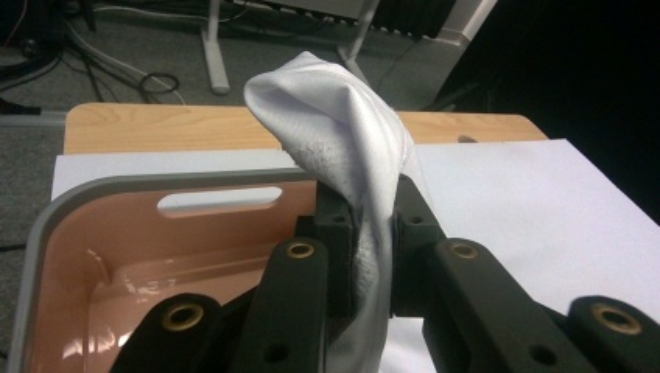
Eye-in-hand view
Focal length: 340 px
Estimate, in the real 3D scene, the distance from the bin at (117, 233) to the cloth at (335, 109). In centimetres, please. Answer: 18.7 cm
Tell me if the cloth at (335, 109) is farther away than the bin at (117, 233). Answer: no
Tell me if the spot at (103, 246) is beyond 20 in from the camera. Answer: no
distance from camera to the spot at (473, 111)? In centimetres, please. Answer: 161.0 cm
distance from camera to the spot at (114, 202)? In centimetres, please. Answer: 19.6 cm
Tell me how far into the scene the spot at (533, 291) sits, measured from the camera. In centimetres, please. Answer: 36.0 cm
